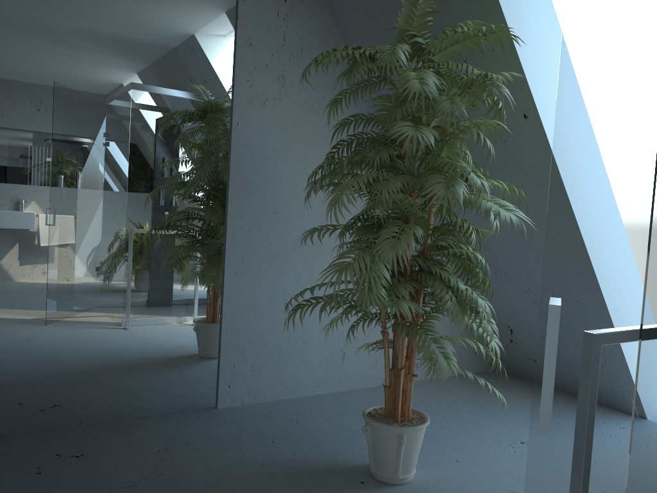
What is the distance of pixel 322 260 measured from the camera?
11.1ft

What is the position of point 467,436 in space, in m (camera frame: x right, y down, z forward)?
(0.71, 0.97, 2.91)

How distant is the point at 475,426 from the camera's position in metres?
3.06

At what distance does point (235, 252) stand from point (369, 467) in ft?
4.32

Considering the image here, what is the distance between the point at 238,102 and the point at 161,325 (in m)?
1.23

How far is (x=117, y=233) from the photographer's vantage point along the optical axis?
9.04ft

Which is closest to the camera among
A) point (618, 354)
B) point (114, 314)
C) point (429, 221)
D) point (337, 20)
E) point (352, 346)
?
point (618, 354)

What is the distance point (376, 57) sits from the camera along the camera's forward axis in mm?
2175

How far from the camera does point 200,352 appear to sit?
3.03 metres

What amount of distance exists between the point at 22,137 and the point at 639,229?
2.56 m

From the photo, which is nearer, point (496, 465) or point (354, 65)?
point (354, 65)

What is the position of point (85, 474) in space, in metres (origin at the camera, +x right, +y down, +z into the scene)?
(-0.97, 0.91, 2.26)

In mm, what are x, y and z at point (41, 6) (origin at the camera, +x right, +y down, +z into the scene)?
(-1265, -1058, 2506)

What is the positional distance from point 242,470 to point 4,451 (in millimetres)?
1018

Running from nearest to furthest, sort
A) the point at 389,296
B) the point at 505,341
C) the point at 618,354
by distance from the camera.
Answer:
the point at 618,354
the point at 389,296
the point at 505,341

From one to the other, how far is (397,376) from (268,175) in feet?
4.51

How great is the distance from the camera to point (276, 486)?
2.26 meters

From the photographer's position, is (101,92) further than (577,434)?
Yes

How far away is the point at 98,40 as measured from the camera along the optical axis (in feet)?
8.66

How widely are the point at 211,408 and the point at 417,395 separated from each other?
4.19 ft

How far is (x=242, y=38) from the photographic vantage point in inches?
118

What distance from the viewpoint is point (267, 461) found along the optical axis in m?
2.48

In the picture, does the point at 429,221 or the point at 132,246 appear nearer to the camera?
the point at 429,221
